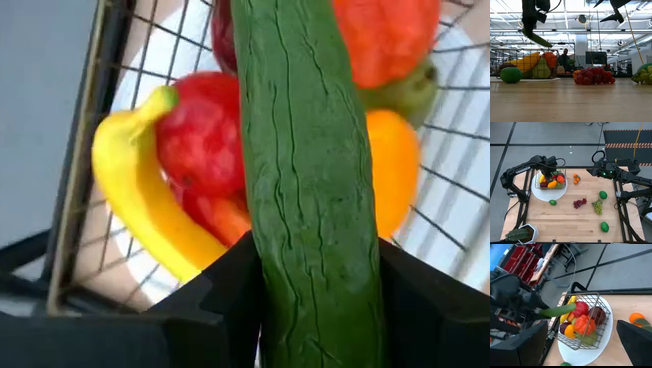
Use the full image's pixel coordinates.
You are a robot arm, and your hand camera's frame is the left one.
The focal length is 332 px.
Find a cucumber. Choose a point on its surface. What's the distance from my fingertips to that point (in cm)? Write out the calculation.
Where the fingertips would meet: at (319, 245), depth: about 11.0 cm
Cucumber: at (306, 175), depth: about 8.0 cm
Forward = object depth - fingertip depth = 8.0 - 11.0 = -3.0 cm
Right of the fingertips: about -0.6 cm
Down from the fingertips: about -2.2 cm
Distance = sqrt(forward^2 + right^2 + down^2) = sqrt((-3.0)^2 + (-0.6)^2 + (-2.2)^2) = 3.8 cm
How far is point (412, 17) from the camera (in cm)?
14.0
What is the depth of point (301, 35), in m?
0.087
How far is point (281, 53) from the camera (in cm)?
8.7
